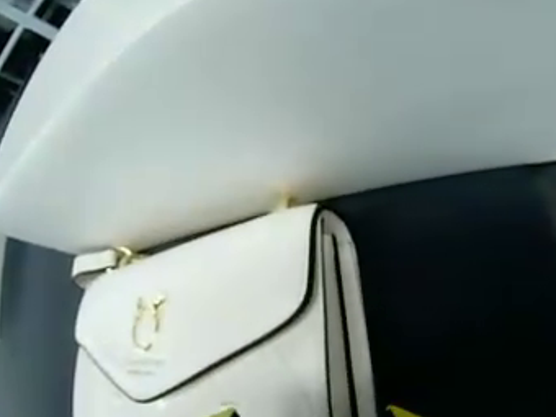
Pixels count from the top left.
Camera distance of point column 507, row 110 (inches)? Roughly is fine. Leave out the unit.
5
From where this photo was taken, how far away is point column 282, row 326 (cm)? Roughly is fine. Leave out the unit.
12
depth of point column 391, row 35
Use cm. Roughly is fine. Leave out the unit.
10
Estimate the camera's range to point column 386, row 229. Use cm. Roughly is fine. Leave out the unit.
18
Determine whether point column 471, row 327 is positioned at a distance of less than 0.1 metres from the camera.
No.
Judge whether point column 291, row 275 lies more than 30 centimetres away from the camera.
No.
